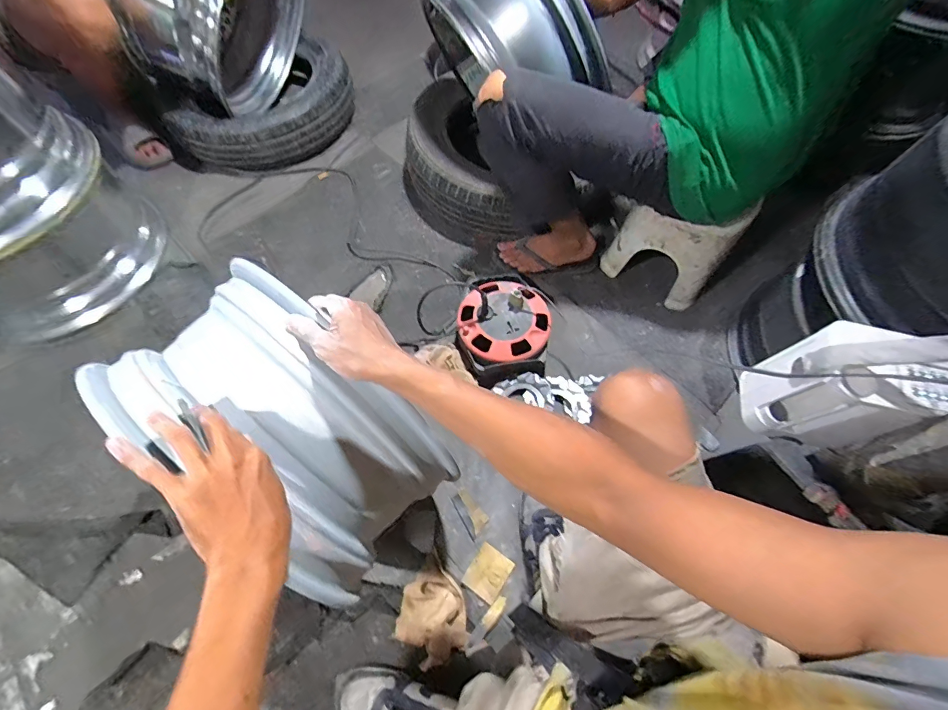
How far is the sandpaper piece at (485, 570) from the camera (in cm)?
75.7
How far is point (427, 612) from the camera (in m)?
0.684
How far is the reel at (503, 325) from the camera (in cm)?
92.9
